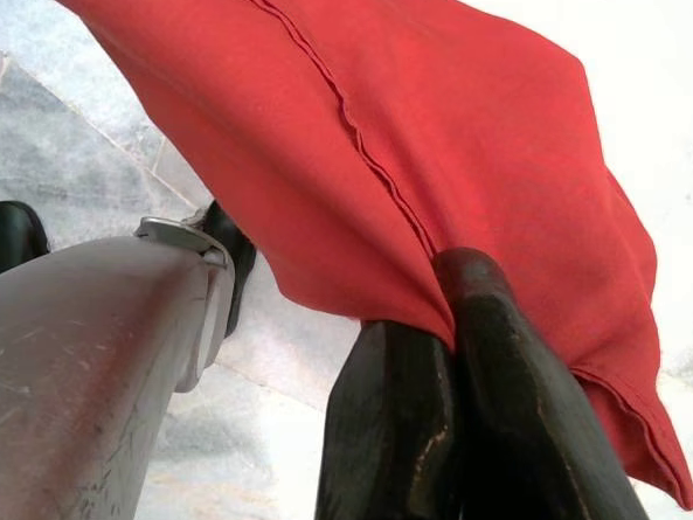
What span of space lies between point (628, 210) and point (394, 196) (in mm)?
85

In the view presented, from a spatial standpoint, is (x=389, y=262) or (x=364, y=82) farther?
(x=364, y=82)

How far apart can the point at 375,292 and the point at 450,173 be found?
44 mm

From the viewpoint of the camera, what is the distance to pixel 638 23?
60.2 centimetres

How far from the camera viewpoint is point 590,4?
1.946 feet

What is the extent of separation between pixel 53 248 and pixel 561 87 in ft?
2.120

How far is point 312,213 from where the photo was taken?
0.271 feet

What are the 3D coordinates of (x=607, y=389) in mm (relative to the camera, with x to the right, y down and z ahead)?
(52, 26, 93)

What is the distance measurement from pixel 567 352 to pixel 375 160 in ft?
0.205

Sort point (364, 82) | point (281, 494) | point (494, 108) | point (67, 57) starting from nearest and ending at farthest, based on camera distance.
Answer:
1. point (364, 82)
2. point (494, 108)
3. point (67, 57)
4. point (281, 494)

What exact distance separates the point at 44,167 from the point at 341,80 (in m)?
0.618

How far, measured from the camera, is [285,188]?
3.38 inches

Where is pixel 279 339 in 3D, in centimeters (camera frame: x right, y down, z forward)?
(-9.1, 10.8, 64.3)

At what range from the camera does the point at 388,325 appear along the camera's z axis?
0.221 ft

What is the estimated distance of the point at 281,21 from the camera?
96mm

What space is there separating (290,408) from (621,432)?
609 millimetres

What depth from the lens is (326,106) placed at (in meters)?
0.088

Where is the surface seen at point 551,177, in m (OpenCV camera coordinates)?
(0.049, -0.020, 0.113)

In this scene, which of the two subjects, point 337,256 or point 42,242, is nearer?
point 337,256

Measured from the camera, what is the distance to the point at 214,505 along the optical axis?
27.00 inches

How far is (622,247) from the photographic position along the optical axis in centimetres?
11.0

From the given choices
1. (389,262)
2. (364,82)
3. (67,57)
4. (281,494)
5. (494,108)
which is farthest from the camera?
(281,494)
